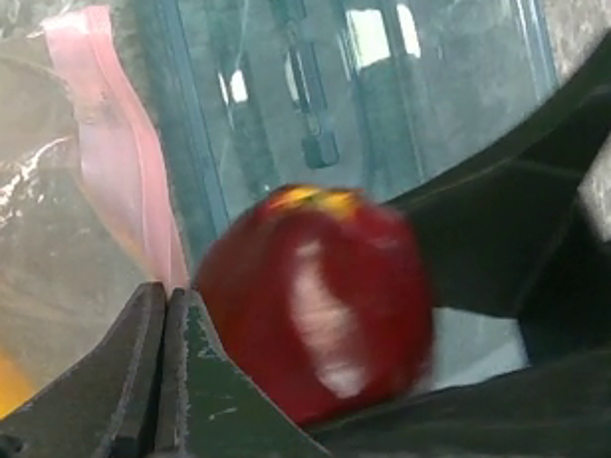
### So how far away from us is the spot at column 401, row 451 in this picture?
178 mm

### Tell me which of the spot at column 70, row 76 and the spot at column 377, row 153 sits nearer to the lens.
the spot at column 70, row 76

### How far away from the viewer does the spot at column 510, row 115 sit?
570 mm

### Check: the spot at column 129, row 151 nearer than 900 mm to camera?
yes

### Quick one: depth of the spot at column 141, row 246?
382 mm

### depth from camera for the spot at column 266, row 229
199 mm

